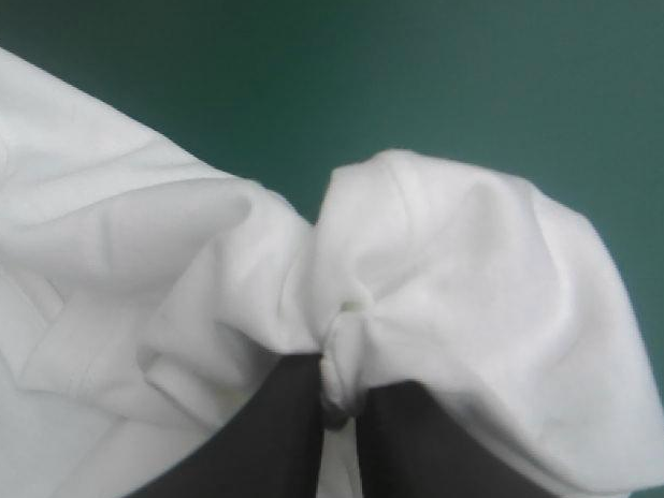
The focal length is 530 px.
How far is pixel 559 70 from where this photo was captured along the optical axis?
0.180 m

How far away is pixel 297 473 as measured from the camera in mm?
67

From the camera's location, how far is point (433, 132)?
0.183 metres

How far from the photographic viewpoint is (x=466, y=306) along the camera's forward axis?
10.0 cm

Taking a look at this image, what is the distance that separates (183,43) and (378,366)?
15.5 centimetres

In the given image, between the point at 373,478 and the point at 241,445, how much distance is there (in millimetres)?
27

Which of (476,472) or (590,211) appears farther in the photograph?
(590,211)

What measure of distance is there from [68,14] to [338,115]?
0.382ft

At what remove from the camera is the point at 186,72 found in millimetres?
197

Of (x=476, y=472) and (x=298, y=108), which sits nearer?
(x=476, y=472)

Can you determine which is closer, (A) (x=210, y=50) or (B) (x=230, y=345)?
(B) (x=230, y=345)

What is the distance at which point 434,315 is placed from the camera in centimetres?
9.9

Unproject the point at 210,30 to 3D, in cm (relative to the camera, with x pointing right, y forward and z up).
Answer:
(-4.6, 19.8, 8.3)

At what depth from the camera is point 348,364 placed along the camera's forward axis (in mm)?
97

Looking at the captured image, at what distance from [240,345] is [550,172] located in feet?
0.403

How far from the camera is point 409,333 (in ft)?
0.321

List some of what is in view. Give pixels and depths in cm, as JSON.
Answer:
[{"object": "T-shirt", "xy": [455, 264], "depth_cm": 10.1}]

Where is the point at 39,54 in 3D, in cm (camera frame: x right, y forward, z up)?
(-11.4, 20.6, 7.6)
